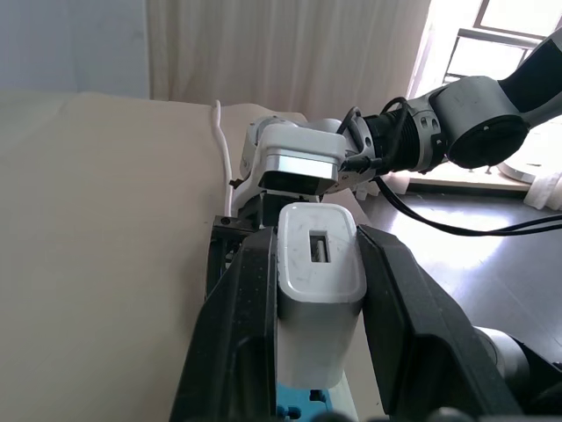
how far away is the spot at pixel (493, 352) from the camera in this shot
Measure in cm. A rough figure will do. 35 cm from the camera.
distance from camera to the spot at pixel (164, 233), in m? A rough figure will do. It's 0.30 m away.
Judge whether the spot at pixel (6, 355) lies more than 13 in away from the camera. No
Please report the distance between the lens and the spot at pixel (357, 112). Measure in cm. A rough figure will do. About 30 cm from the camera.
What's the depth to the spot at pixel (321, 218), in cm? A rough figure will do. Estimated at 10 cm.
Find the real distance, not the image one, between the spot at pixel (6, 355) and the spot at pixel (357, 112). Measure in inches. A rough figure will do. My estimate is 12 in.
